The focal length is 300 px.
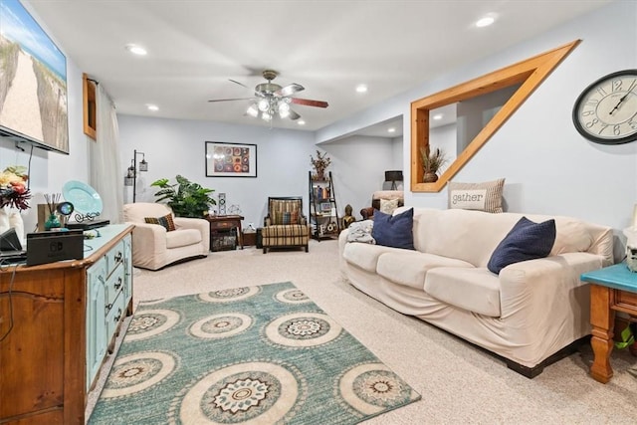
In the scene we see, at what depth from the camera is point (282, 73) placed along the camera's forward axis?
3512mm

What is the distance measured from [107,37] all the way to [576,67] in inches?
157

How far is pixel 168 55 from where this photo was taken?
304cm

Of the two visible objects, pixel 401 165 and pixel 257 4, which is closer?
pixel 257 4

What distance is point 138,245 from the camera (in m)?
4.20

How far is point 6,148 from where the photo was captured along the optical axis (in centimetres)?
186

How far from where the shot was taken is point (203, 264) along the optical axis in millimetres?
4574

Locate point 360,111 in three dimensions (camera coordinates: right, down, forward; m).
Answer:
(0.74, -1.75, 5.31)

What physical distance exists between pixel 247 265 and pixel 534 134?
3.79 meters

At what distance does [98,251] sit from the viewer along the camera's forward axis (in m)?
1.55

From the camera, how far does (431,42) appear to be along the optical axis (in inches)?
112

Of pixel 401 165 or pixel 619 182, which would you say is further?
pixel 401 165

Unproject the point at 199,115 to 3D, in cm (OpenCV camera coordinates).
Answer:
(-217, -176, 554)

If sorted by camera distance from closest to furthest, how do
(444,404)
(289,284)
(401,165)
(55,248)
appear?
(55,248) → (444,404) → (289,284) → (401,165)

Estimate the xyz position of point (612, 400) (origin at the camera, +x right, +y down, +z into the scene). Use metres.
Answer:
(1.52, 0.97, 1.57)

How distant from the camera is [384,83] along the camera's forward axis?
3.90 m

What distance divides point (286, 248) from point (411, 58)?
3751 mm

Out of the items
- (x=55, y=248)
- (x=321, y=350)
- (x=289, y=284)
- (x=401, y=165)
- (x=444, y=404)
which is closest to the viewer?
(x=55, y=248)

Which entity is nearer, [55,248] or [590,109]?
[55,248]

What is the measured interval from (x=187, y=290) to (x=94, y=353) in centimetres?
192

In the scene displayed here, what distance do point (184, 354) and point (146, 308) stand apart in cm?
109

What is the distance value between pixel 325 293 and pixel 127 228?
6.39ft

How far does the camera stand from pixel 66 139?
2689mm
